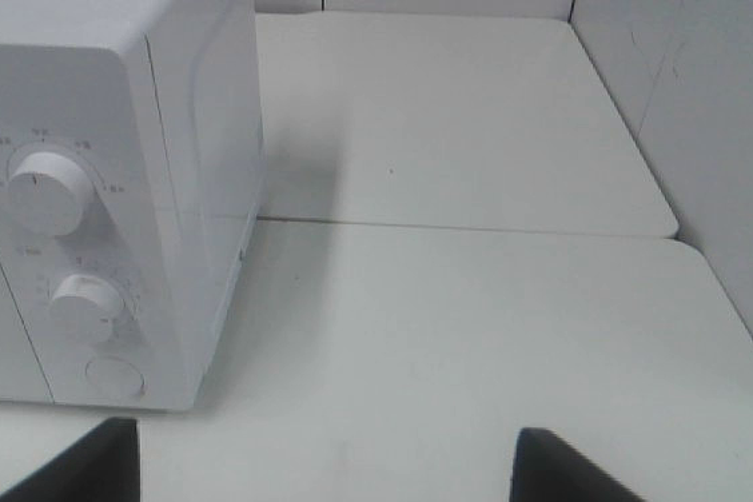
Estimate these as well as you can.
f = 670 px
**If the round button at 52,192 were moved across to the opposite side of the gripper, which way would it go in the image, right or left?**
right

**Would pulling the round button at 52,192 to the left bring it closer to the centre of the photo?**
no

